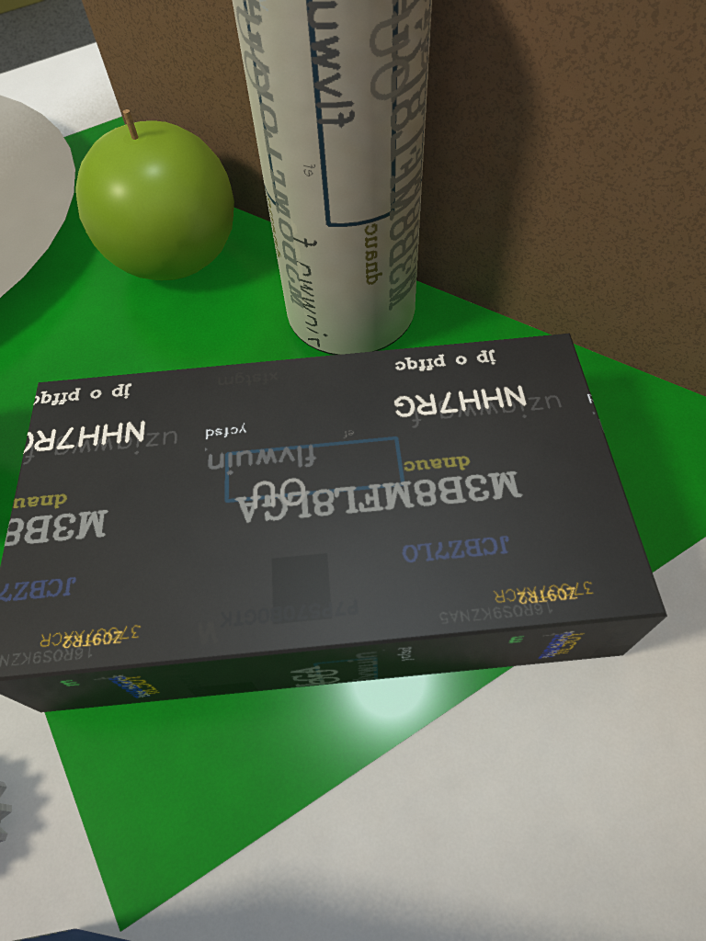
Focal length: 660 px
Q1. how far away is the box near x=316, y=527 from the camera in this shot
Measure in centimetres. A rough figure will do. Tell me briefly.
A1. Roughly 18 centimetres from the viewpoint.

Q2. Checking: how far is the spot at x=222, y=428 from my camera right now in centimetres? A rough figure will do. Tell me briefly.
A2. Looks like 20 centimetres.

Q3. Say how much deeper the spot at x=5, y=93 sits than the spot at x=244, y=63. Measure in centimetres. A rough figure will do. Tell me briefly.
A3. Close to 20 centimetres.

